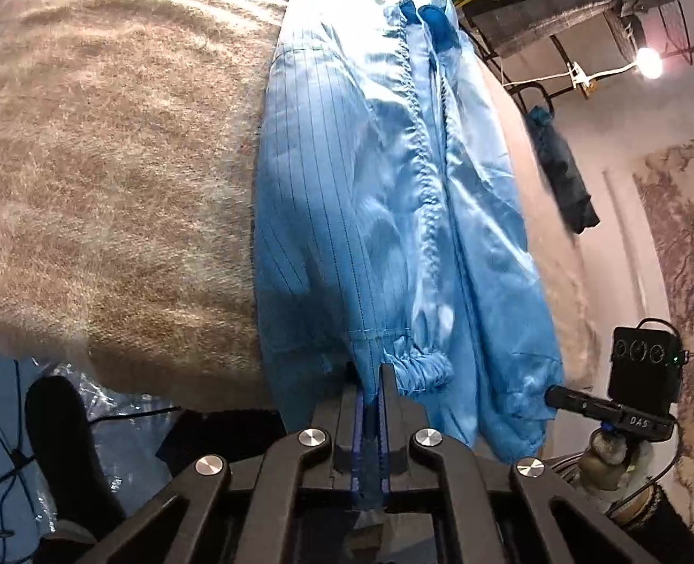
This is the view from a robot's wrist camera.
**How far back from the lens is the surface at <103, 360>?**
Estimated at 0.108 m.

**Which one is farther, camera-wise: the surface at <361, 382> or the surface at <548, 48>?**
That would be the surface at <548, 48>.

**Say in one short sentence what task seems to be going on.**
A gripper is handling a garment laid on a fabric-covered surface, perhaps to fold it.

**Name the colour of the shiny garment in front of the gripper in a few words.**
Light blue with dark stripes

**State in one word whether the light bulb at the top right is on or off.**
On

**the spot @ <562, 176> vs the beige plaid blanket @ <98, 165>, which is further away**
The spot @ <562, 176>.

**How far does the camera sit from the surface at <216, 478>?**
It's roughly 0.063 m from the lens.

